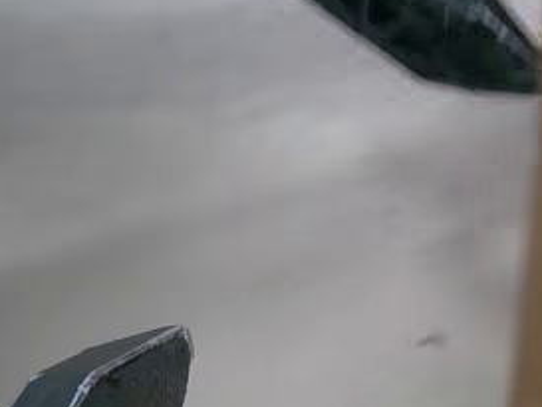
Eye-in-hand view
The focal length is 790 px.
further back: point column 122, row 370 or point column 473, row 8:
Point column 473, row 8
range to point column 32, row 404:
76 mm
point column 312, row 171 range from camera:
256 mm
point column 118, row 404-point column 368, row 179 closer to camera:
Point column 118, row 404
point column 165, row 392 observed depth:
93 mm
3D distance between point column 312, row 171 and point column 165, row 392:
168 mm
point-to-point distance point column 32, row 404–point column 118, row 404:
8 mm
